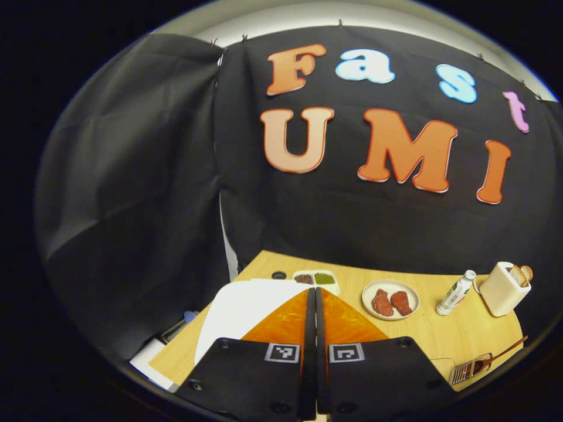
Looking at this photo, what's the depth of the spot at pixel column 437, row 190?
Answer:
51.7 centimeters
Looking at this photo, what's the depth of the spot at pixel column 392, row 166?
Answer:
57.2 centimeters
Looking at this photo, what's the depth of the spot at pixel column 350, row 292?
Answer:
56.3 centimeters
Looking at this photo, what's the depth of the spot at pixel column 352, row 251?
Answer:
77.2 centimeters
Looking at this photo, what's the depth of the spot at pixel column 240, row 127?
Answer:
87.9 centimeters
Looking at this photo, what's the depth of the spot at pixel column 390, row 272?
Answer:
64.5 centimeters
